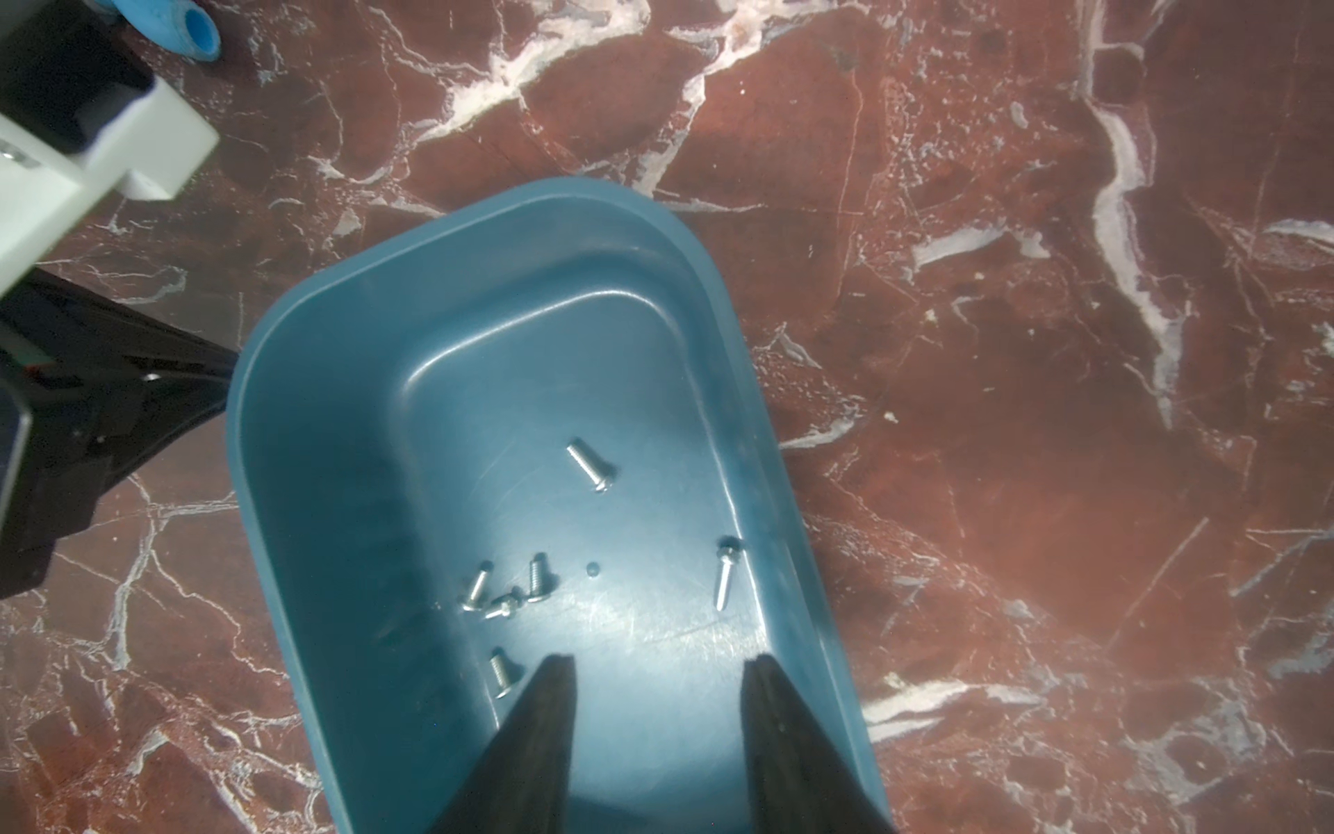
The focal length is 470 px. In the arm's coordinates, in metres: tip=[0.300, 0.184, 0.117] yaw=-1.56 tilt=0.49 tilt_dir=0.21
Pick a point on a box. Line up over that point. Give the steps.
Box: pixel (244, 404)
Spot straight below the gripper: (684, 545)
Offset right in the picture: about -0.137 m
Offset up in the picture: about 0.052 m
Picture right, in the arm's axes = (cos(yaw), sin(yaw)) = (cos(-1.56), sin(-1.56)) = (0.011, -1.000)
Picture up, in the arm's axes = (-sin(yaw), cos(yaw)) = (1.000, 0.011)
Move = offset right * picture right + offset up * picture up = -0.137 * (0.011, -1.000) + 0.052 * (1.000, 0.011) = (0.050, 0.138) m
New position = tip + move = (0.300, 0.184) + (0.050, 0.138) = (0.350, 0.322) m
Distance to move = sqrt(0.050^2 + 0.138^2) = 0.147 m
Lined up already (within 0.02 m)? 0.147 >= 0.02, so no
